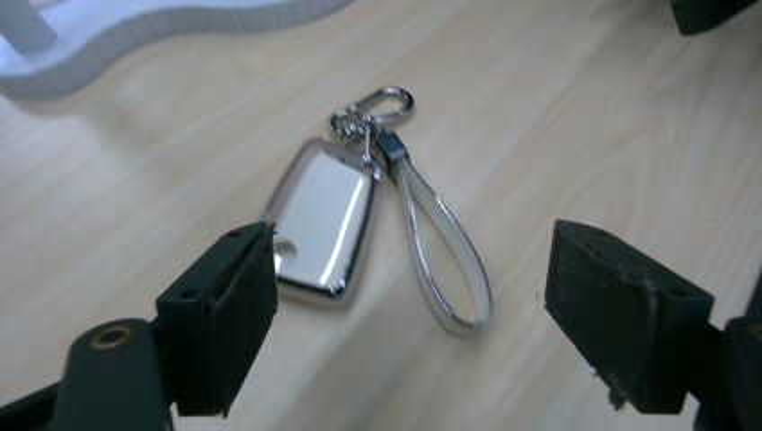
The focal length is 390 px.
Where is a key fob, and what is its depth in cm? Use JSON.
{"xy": [318, 211], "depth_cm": 15.3}
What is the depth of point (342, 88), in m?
0.204
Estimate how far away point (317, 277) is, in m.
0.140
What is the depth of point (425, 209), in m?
0.167
